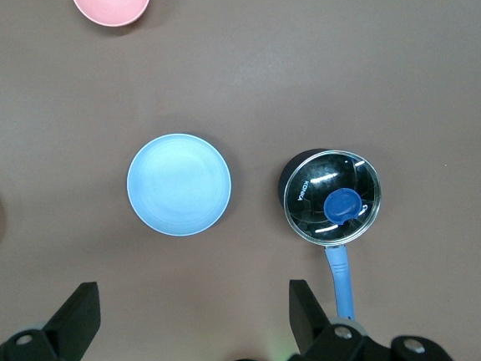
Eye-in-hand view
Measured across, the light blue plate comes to 200 mm.
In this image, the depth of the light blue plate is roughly 638 mm.
